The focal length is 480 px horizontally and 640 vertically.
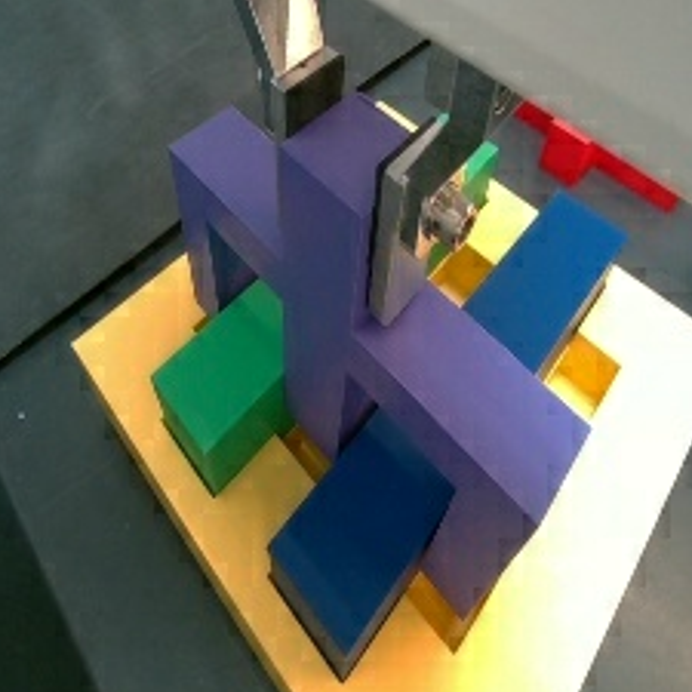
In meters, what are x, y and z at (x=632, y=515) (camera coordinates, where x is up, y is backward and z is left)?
(-0.051, -0.200, -0.115)

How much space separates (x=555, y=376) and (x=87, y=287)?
0.29 meters

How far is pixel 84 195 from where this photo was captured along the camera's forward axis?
0.990 feet

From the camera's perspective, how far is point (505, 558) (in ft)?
0.46

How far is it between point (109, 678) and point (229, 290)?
5.59 inches

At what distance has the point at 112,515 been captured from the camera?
0.24 metres

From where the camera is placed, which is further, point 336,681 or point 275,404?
point 275,404

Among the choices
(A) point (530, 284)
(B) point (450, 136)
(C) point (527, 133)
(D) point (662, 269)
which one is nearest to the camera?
(B) point (450, 136)

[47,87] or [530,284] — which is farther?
[47,87]

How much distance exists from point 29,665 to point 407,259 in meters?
0.18

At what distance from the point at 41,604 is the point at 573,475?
0.24 m

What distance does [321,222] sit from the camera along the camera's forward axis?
0.13 meters

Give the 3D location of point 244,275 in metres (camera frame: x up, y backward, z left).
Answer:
(0.025, -0.221, 0.047)

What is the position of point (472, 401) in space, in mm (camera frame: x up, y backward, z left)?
(-12, -137, -35)

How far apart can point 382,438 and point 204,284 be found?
98 millimetres

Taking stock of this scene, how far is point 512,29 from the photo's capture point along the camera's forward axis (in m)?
0.06

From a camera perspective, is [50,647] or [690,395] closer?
[50,647]

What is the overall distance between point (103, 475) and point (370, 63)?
1.116ft

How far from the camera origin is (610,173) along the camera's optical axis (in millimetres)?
394

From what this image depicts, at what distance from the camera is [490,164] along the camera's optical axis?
26.9 cm

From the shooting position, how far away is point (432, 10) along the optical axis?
0.07 m

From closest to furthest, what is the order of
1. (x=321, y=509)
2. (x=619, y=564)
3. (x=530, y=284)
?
(x=321, y=509) → (x=619, y=564) → (x=530, y=284)

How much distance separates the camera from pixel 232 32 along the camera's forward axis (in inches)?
14.08
